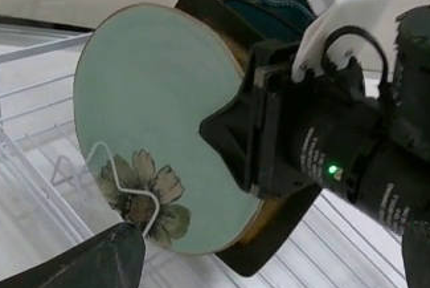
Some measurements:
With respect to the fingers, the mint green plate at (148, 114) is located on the left.
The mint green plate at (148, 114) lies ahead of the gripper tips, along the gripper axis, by 0.210 m.
